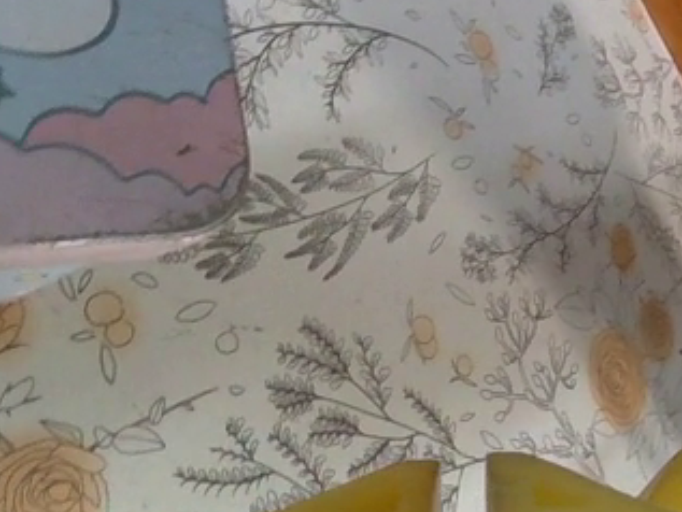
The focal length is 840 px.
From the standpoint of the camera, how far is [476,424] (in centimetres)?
26.7

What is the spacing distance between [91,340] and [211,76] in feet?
0.27

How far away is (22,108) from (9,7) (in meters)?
0.01

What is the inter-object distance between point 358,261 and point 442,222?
4.1 cm

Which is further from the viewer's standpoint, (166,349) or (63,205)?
(166,349)

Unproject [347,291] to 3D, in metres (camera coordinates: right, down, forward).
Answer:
(0.002, 0.010, 0.243)

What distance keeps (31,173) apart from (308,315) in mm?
126

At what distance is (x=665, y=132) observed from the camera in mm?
392

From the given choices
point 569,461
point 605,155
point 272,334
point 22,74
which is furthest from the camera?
point 605,155

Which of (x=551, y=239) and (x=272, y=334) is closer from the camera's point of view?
(x=272, y=334)

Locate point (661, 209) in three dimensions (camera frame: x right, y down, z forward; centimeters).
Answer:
(14.8, -2.1, 37.3)

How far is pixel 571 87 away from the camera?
13.52 inches

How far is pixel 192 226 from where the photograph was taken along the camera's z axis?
0.417 ft

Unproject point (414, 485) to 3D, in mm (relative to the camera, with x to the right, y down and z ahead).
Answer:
(7, 23, 85)

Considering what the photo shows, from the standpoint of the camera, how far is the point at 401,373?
25.0 cm

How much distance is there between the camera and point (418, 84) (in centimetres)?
28.1

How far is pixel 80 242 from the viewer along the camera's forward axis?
0.382 feet

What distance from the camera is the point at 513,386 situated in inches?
11.08

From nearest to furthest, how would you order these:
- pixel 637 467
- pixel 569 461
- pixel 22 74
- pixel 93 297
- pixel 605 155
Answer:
pixel 22 74, pixel 93 297, pixel 569 461, pixel 637 467, pixel 605 155

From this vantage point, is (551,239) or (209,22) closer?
(209,22)

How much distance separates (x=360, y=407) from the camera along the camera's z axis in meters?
0.24

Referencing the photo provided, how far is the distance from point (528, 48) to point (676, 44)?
0.13 metres

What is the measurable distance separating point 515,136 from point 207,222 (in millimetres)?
204
